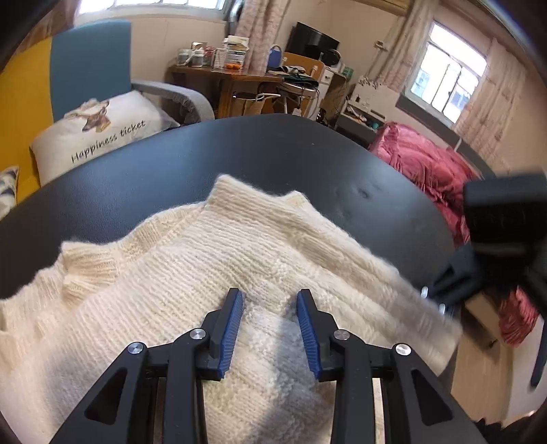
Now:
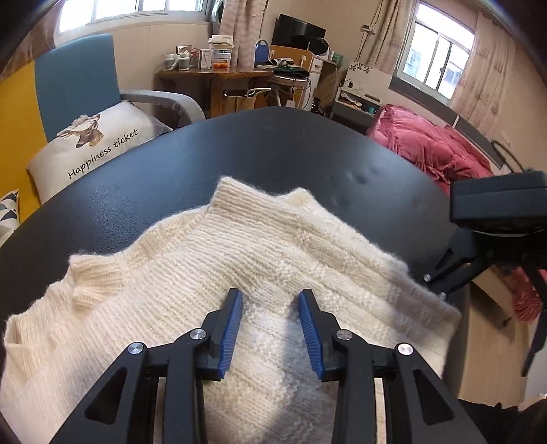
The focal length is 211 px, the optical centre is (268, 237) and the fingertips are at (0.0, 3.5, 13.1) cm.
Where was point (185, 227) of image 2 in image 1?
[182, 222]
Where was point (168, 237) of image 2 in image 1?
[165, 231]
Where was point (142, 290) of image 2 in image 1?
[137, 282]
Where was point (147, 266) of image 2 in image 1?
[141, 259]
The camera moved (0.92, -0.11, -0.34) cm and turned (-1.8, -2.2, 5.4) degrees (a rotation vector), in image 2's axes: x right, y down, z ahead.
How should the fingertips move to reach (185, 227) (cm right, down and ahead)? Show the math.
Same point in image 1: (182, 222)
Lens distortion: small
Without the rotation = (182, 222) rotated by (1.8, 2.2, -5.4) degrees = (190, 223)
Disparity in x = 190 - 185 = 5 px, too small to triangulate
Depth ~ 14.7 cm
Right of the camera ~ -6.2 cm
Down from the camera ~ -0.8 cm
Offset = (right, down, depth) - fingertips = (-6.2, -0.8, 14.7) - (0.0, 3.5, 13.1) = (-6.2, -4.3, 1.6) cm
Between the fingers? no
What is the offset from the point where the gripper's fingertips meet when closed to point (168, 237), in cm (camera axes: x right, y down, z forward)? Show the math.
Same point in image 1: (165, 231)
Lens distortion: small
Without the rotation = (165, 231) rotated by (1.8, 2.2, -5.4) degrees = (174, 234)
Disparity in x = 174 - 168 = 6 px, too small to triangulate
Depth ~ 14.1 cm
Right of the camera ~ -7.3 cm
Down from the camera ~ 0.0 cm
Offset = (right, down, depth) - fingertips = (-7.3, 0.0, 14.1) - (0.0, 3.5, 13.1) = (-7.3, -3.5, 1.0) cm
Between the fingers? no
